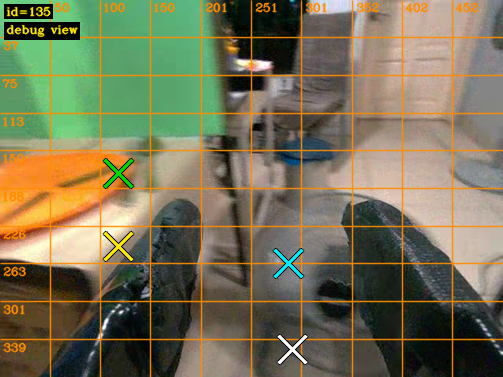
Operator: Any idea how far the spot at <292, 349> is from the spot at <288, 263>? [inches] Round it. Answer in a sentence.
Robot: In the real scene, the spot at <292, 349> and the spot at <288, 263> are separated by 12 in, point to point.
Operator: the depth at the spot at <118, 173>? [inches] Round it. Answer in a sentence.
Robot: Along the camera's viewing axis, the spot at <118, 173> is 18 in out.
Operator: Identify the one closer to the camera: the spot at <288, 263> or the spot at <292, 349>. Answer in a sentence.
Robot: Between the spot at <292, 349> and the spot at <288, 263>, the nearer to the camera turns out to be the spot at <288, 263>.
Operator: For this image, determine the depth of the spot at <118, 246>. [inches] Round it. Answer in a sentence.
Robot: From the viewpoint of this photo, the spot at <118, 246> is 14 in away.
